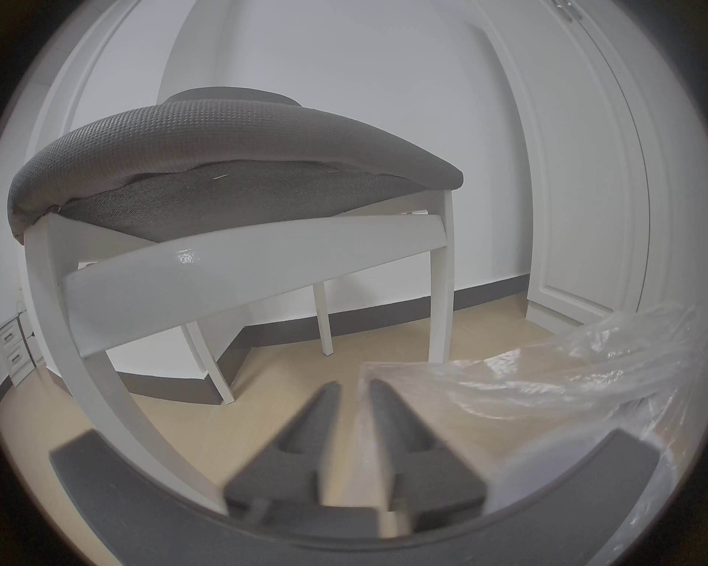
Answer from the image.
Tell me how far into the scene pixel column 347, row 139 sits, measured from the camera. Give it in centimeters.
8.4 centimeters
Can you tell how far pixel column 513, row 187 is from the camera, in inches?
26.2 inches
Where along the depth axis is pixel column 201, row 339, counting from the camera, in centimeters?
34.6 centimeters
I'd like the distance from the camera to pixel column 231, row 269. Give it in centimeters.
8.1 centimeters
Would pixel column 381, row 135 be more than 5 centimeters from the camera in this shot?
yes
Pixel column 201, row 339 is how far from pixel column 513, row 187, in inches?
49.9 inches
